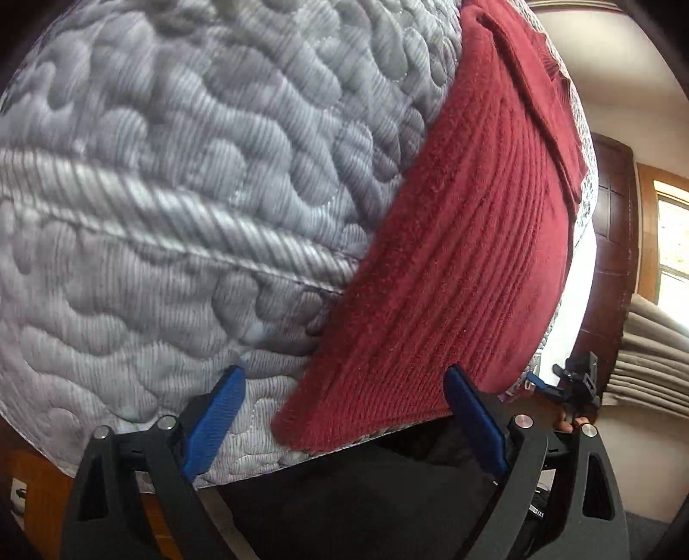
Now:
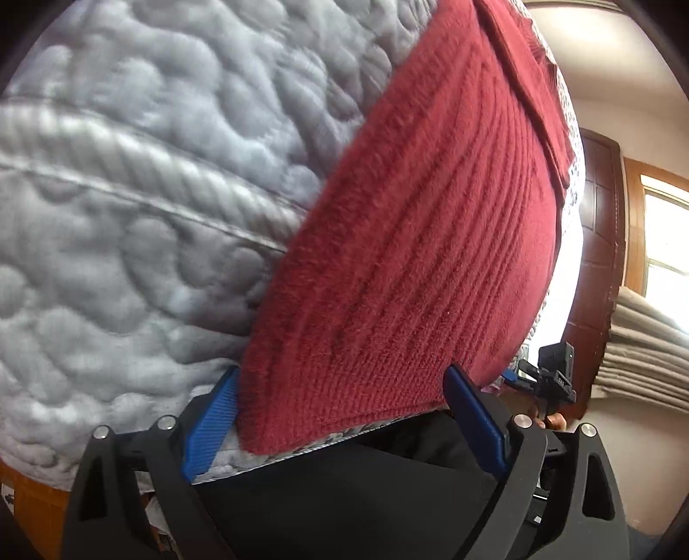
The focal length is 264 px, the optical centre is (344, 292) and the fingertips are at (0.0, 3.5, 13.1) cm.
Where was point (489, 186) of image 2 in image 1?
[504, 219]
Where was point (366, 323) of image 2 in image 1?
[398, 343]
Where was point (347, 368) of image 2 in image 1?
[379, 379]
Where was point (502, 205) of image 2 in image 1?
[515, 233]
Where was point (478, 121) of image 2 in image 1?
[496, 163]
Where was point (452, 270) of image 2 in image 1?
[469, 296]
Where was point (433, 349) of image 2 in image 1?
[451, 361]
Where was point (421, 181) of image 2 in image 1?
[447, 228]
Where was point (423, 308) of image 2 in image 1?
[444, 328]
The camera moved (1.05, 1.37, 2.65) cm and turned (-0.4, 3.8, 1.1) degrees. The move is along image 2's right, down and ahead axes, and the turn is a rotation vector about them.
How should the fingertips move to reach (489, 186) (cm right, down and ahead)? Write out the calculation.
Match in image 1: (504, 219)
Lens distortion: too large to triangulate
Estimated depth ≈ 15.6 cm
Right of the camera ≈ 10.4 cm
Down from the camera ≈ -7.5 cm
Offset = (right, down, depth) − fingertips = (10.4, -7.5, 15.6) − (0.0, 3.5, 13.1) = (10.4, -11.0, 2.5) cm
Between the fingers? no
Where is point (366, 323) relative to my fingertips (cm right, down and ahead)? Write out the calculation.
Match in image 1: (398, 343)
Lens distortion: small
With the camera's turn undone = (398, 343) rotated by (0.4, -3.8, -1.1) degrees = (381, 340)
Parallax in y = 340 − 323 = 17 px
Pixels from centre = 340 − 292 = 48 px
Depth = (focal length × move down − pixels from centre × move ahead) ÷ parallax = (264 × 1.37 − 48 × 2.65) ÷ 17 = (361.68 − 127.2) ÷ 17 = 234.48 ÷ 17 = 13.8 cm
Right of the camera = (x − centre x) × depth ÷ focal length = (366 − 344) × 13.8 ÷ 264 = 1.2 cm
Down from the camera = (y − centre y) × depth ÷ focal length = (323 − 292) × 13.8 ÷ 264 = 1.6 cm
Offset = (right, down, depth) − fingertips = (1.2, 1.6, 13.8) − (0.0, 3.5, 13.1) = (1.2, -1.9, 0.7) cm
Between the fingers? maybe
